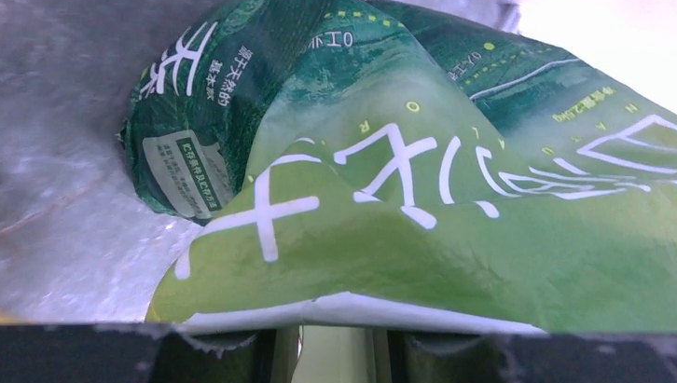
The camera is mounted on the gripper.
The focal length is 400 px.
Prompt: In this photo, does pixel (609, 256) lie less than 3.7cm from the point the shot was taken from? Return a boolean.
Response: false

Prompt: Tell me how far into the scene pixel (540, 145) sits, measured from the camera. I need it in cm.
Response: 11.9

Prompt: Pick the nearer of pixel (255, 359) and pixel (144, 143).
Response: pixel (255, 359)

Prompt: Which sits closer to the camera, pixel (507, 297) or pixel (597, 111), in this frame?
Response: pixel (507, 297)

Prompt: how far apart pixel (597, 111) and pixel (255, 359)
I need it in cm.
Response: 12.6

Prompt: Can you tell if pixel (310, 216) is more than 6cm away from the camera? Return a boolean.
Response: true

Prompt: Pixel (144, 143) is how far from pixel (609, 256)? I need it in cm.
Response: 18.0

